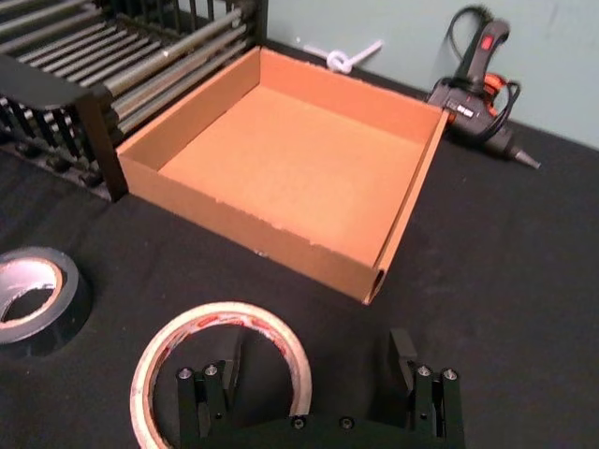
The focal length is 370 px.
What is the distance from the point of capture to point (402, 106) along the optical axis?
1.133ft

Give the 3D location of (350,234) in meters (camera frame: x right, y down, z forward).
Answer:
(0.036, 0.003, 0.275)

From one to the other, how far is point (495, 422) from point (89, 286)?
24.7 cm

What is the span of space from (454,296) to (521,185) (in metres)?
0.156

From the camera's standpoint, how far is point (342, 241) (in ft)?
0.885

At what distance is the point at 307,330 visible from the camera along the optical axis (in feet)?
0.734

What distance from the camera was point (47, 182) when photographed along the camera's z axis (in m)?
0.279

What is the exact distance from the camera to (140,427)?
172 mm

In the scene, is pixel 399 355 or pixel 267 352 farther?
pixel 267 352

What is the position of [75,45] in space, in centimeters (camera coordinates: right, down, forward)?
(-24.4, -20.0, 39.4)

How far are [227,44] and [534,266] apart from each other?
0.323 m

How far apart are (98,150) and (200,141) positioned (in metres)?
0.103

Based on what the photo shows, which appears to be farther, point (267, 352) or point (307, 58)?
point (307, 58)

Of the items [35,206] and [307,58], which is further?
[307,58]

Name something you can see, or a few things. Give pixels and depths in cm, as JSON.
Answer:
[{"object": "glue gun", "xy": [477, 79], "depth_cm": 34.1}, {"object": "brown box", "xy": [271, 234], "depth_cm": 23.2}, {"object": "silver tape", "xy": [38, 296], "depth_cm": 21.9}]

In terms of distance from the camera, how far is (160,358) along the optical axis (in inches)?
7.85

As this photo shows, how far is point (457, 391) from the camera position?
5.80 inches

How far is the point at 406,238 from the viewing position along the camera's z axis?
0.919ft
